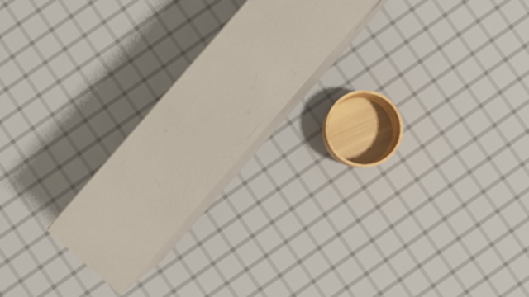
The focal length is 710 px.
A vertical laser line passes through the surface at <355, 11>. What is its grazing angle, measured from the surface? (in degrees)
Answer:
90 deg
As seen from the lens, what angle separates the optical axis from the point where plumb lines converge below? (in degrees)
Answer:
2 deg
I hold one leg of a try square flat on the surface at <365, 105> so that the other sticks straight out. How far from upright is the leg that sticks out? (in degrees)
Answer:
0 deg
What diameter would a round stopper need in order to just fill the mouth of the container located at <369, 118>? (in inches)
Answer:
1.1 in
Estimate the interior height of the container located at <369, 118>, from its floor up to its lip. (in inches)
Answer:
0.7 in
